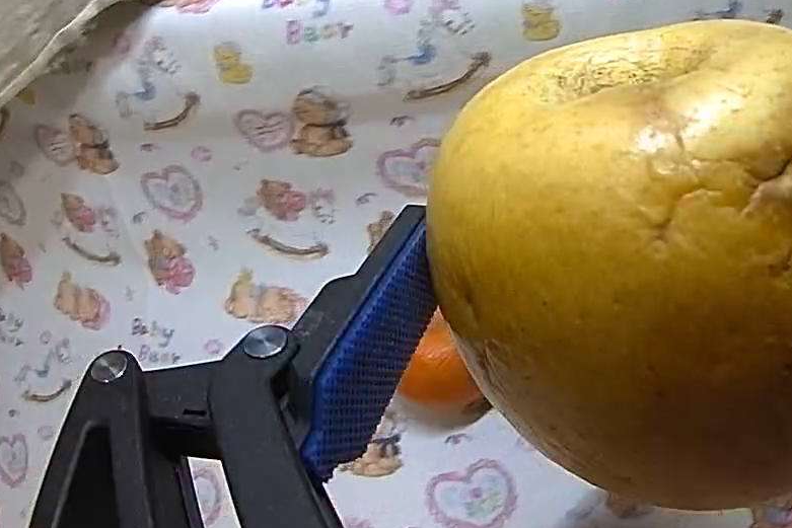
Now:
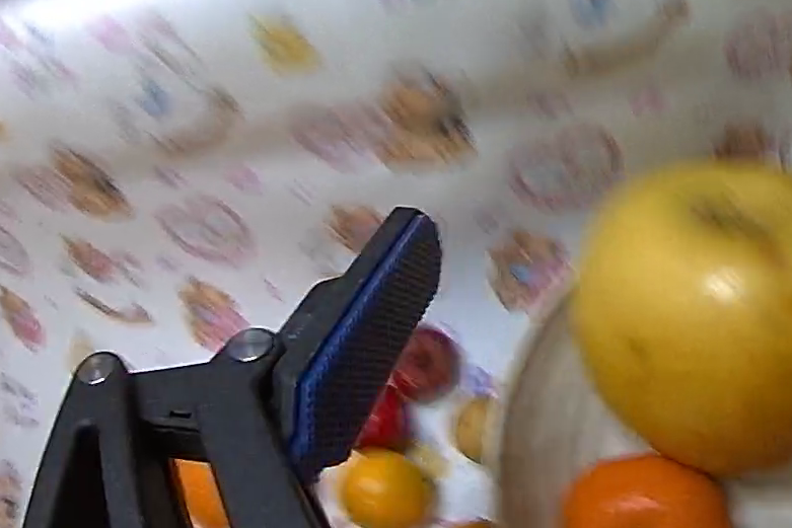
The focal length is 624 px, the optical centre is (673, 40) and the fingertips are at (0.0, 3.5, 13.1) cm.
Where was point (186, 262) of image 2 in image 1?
[386, 199]
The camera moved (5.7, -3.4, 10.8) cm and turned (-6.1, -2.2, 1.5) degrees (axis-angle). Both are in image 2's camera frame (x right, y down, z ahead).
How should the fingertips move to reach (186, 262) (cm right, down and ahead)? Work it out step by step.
Same point in image 1: (386, 199)
Lens distortion: too large to triangulate
Depth ≈ 16.5 cm
Right of the camera ≈ -17.8 cm
Down from the camera ≈ 8.1 cm
Offset = (right, down, depth) - fingertips = (-17.8, 8.1, 16.5) - (0.0, 3.5, 13.1) = (-17.8, 4.6, 3.4) cm
Would the fingertips close on that exact spot? no
